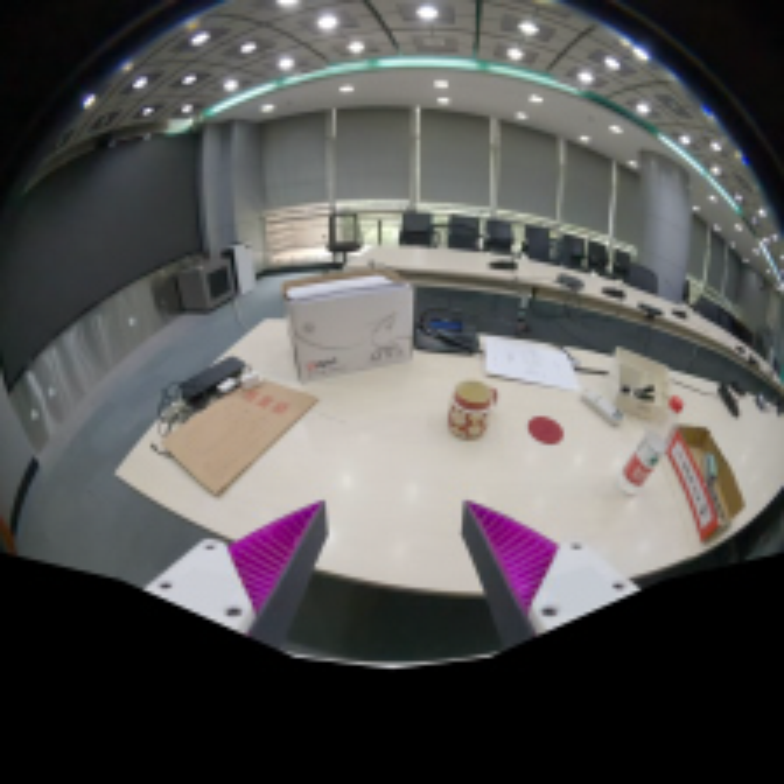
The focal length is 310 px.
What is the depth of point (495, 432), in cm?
63.3
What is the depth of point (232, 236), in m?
3.727
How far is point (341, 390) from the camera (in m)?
0.753
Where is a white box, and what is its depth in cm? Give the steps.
Position in the image: (348, 327)
Edges: (293, 334), (411, 317)
Span in pixels = sqrt((411 - 293)^2 + (334 - 317)^2) = 119 px
Real span: about 30.3 cm
Depth = focal length * real span / span in pixels = 310 * 30.3 / 119 = 78.9 cm
